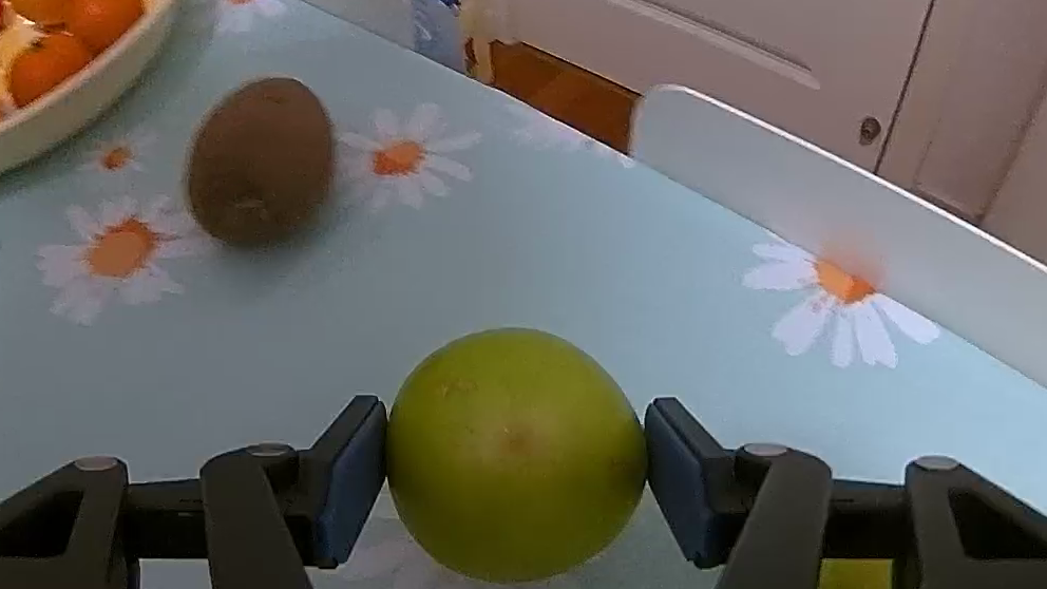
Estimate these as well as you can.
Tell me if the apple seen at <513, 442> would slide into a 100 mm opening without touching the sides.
Yes.
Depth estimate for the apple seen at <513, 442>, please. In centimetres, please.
I'd estimate 12.0 cm.
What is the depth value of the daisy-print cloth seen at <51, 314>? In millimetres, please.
Approximately 229 mm.
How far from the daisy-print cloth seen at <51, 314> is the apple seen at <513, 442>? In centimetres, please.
Somewhere around 18.8 cm.
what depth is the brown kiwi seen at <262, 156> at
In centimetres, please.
Close to 23.0 cm.
